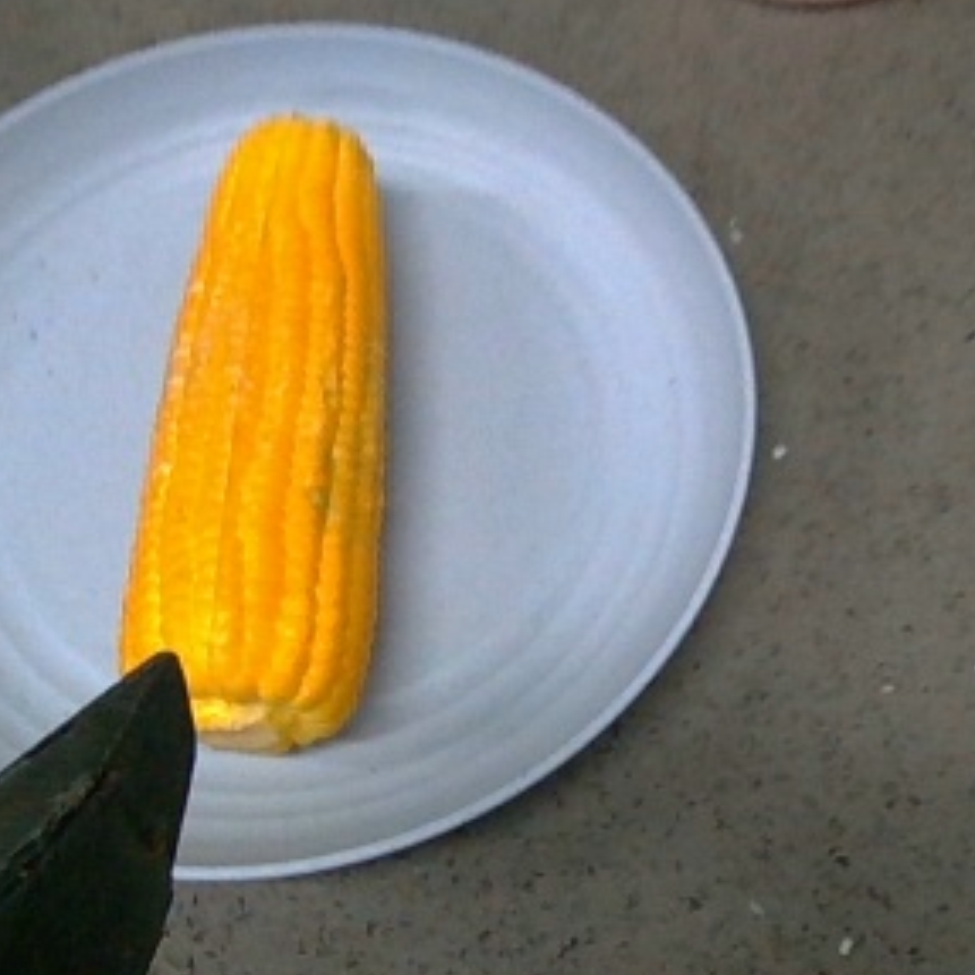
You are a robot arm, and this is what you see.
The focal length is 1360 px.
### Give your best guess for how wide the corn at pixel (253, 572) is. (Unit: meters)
0.049m

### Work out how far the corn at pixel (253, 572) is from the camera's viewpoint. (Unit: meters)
0.268m

